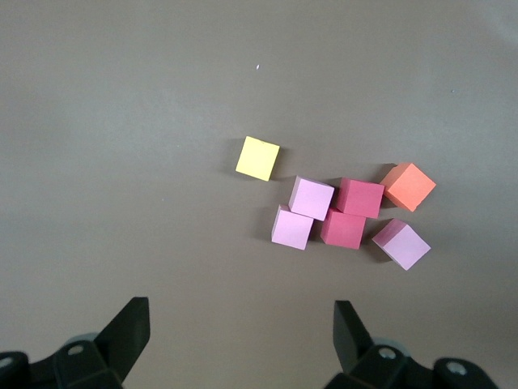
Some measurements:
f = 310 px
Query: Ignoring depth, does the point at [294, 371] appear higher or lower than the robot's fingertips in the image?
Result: The point at [294, 371] is lower in the image.
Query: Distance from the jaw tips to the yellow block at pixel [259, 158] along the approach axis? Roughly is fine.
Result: The yellow block at pixel [259, 158] is 38 cm ahead.
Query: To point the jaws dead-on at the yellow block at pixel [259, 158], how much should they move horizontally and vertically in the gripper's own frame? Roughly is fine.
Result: The sideways and vertical offset from the gripper's axis to the yellow block at pixel [259, 158] is 1 cm to the right and 10 cm up.
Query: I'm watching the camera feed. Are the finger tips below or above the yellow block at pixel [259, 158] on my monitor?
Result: The finger tips appear below the yellow block at pixel [259, 158] in the shot.
